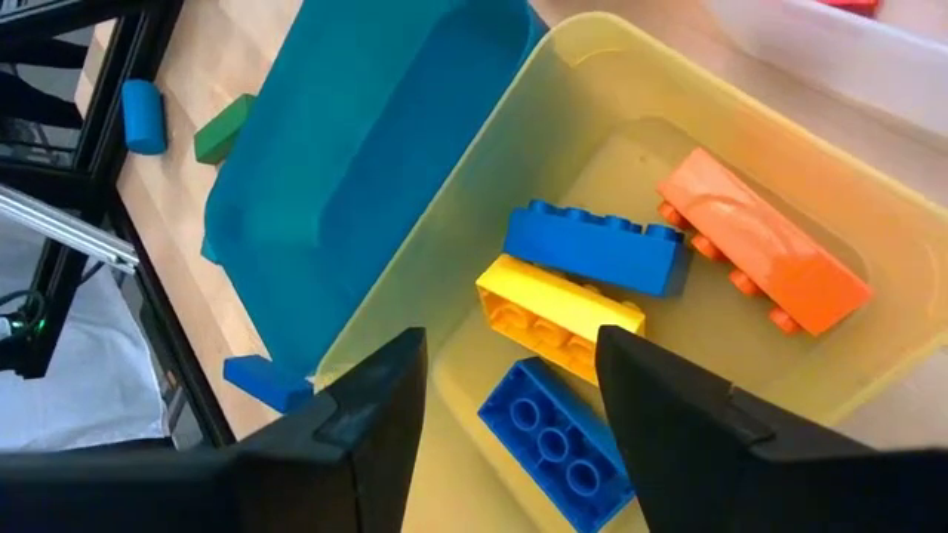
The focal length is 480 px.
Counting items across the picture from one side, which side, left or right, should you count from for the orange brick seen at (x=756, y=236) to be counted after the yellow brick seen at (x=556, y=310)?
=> left
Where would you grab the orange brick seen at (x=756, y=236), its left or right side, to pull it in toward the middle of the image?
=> left
